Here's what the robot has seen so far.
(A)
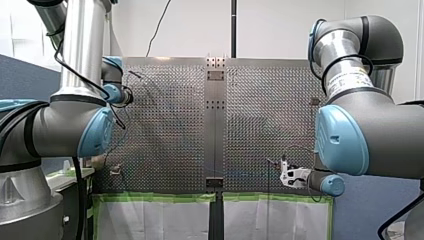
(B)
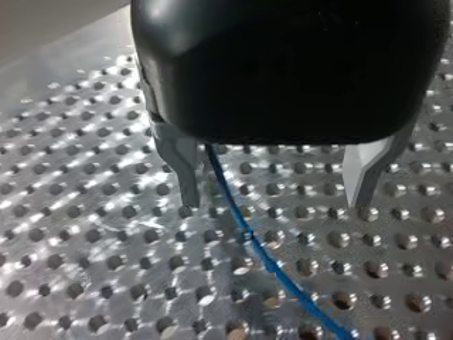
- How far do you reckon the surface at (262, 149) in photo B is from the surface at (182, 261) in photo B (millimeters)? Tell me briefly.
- Close to 75 millimetres.
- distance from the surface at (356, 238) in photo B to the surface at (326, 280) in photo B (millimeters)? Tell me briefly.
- About 25 millimetres apart.
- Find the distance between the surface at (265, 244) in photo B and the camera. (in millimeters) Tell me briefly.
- 191 millimetres.
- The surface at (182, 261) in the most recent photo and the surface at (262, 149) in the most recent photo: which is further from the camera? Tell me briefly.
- The surface at (262, 149) in the most recent photo is deeper.
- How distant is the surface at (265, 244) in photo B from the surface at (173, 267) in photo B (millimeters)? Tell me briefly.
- roughly 42 millimetres
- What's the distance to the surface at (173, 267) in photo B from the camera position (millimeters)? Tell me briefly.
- Somewhere near 190 millimetres.
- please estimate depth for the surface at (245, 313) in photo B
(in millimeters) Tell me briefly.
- Looks like 172 millimetres.
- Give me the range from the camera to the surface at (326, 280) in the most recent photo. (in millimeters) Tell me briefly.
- 177 millimetres or so.
